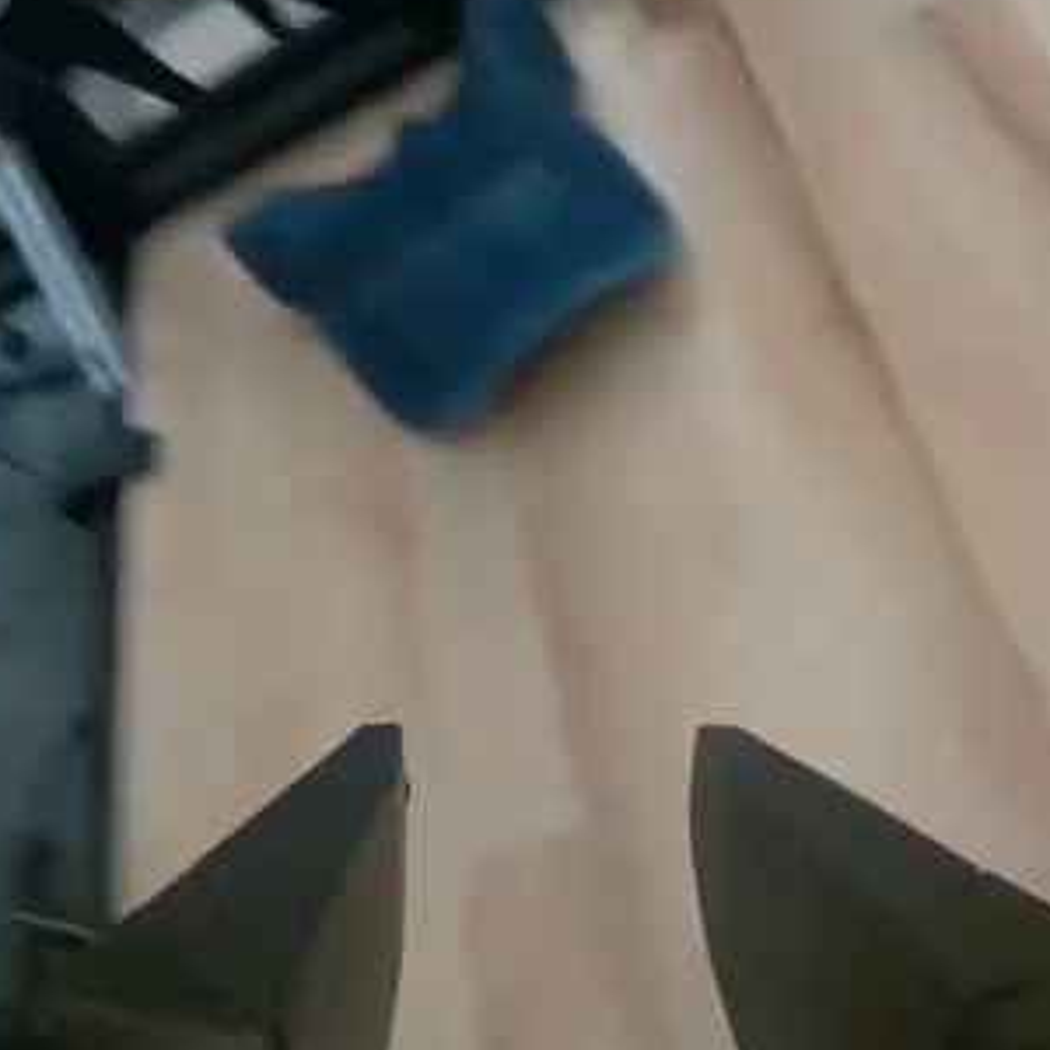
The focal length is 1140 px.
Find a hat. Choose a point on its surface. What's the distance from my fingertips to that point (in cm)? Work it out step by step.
Where the fingertips would meet: at (559, 778), depth: about 10.9 cm
Hat: at (460, 243), depth: about 44.6 cm
Ahead = object depth - fingertip depth = 44.6 - 10.9 = 33.7 cm
Right of the fingertips: about -0.6 cm
Down from the fingertips: about -15.2 cm
Straight-line distance = sqrt(ahead^2 + right^2 + down^2) = sqrt(33.7^2 + (-0.6)^2 + (-15.2)^2) = 37.0 cm
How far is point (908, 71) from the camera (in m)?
0.44
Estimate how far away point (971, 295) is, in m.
0.38
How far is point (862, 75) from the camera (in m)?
0.45
